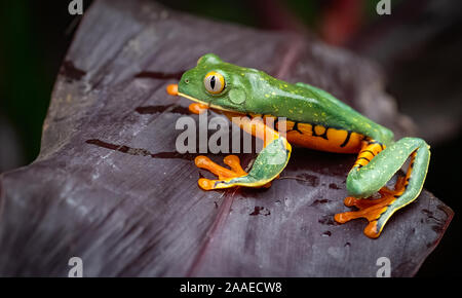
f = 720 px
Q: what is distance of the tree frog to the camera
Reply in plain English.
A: About 20.2 centimeters.
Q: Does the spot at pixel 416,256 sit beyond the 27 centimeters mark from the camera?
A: No
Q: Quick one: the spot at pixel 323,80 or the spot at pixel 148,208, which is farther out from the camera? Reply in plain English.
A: Looks like the spot at pixel 323,80.
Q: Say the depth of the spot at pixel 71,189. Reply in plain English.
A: It's roughly 17.0 centimeters from the lens.
